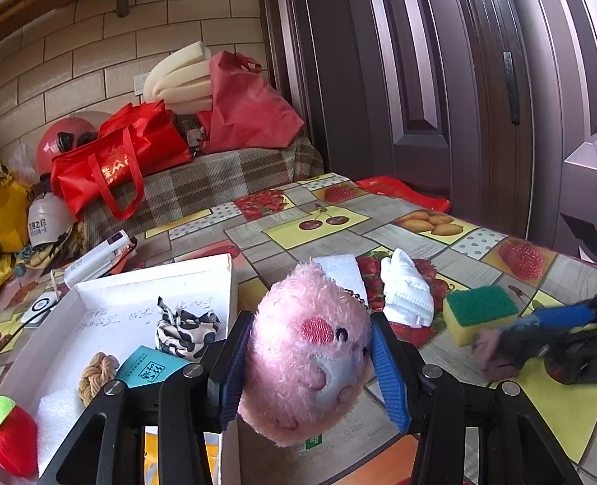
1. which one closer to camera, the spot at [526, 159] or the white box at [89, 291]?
The white box at [89, 291]
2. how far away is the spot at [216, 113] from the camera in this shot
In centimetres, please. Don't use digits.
Sixty-nine centimetres
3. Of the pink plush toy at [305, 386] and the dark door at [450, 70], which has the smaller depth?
The pink plush toy
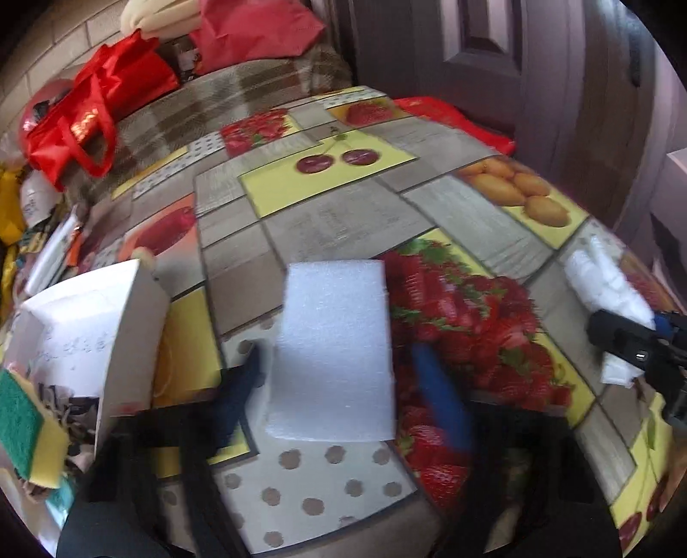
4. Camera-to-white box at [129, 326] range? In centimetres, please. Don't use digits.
Eleven centimetres
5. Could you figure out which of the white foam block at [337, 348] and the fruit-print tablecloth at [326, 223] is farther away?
The fruit-print tablecloth
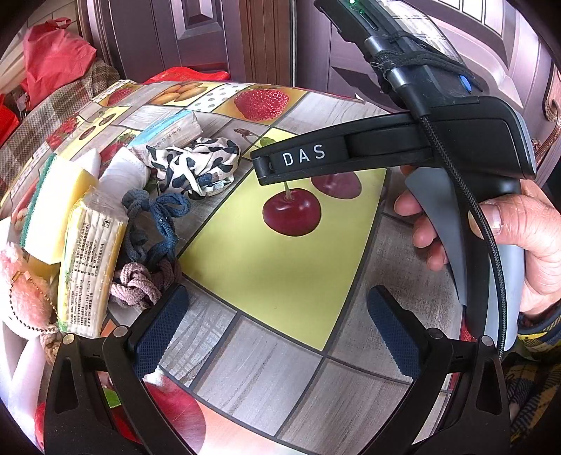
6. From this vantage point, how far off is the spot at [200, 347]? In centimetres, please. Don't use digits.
Ten centimetres
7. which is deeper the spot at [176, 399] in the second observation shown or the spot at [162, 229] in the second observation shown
The spot at [162, 229] in the second observation shown
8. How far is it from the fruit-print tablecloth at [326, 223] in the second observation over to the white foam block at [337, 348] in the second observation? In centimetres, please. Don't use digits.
Ten centimetres
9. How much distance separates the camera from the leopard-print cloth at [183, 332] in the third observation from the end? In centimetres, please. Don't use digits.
Twenty centimetres
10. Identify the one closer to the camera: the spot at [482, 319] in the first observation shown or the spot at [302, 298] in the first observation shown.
The spot at [302, 298] in the first observation shown
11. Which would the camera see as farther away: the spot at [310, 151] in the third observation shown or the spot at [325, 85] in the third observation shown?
The spot at [325, 85] in the third observation shown
